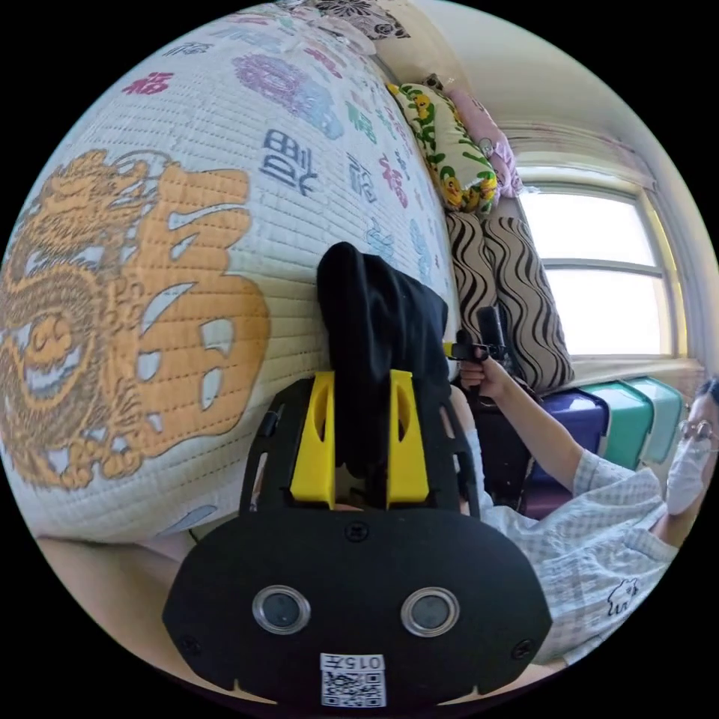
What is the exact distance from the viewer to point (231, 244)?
10.3 centimetres

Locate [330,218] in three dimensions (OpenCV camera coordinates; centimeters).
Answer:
(-3.1, -14.9, 17.9)

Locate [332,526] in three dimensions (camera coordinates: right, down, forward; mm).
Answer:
(-8, 43, 47)

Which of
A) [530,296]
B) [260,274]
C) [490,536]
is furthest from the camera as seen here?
[530,296]

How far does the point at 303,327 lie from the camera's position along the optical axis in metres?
0.16

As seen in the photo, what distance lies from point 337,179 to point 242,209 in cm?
14.3

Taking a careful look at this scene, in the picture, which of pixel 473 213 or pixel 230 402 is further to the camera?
pixel 473 213

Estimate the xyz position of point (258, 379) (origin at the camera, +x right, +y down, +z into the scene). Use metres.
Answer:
(-0.066, 0.008, 0.124)

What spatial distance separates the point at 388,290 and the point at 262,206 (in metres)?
0.12

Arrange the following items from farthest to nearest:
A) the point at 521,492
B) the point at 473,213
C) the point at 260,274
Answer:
the point at 473,213 → the point at 521,492 → the point at 260,274

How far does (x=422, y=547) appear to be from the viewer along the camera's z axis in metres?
0.04

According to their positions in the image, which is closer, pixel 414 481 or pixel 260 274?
pixel 414 481

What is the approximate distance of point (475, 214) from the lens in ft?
3.35

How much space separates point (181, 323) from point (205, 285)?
1.01 inches

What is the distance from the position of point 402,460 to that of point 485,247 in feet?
4.40

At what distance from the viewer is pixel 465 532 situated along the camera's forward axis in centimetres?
4.3

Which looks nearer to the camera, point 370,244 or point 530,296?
point 370,244

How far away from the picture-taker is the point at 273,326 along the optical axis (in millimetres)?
135

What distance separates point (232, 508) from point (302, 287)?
179mm

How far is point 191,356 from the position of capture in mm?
88

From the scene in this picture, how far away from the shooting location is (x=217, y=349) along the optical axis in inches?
3.98

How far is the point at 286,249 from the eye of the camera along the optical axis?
0.457 ft

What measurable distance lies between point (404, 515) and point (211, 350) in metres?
0.12
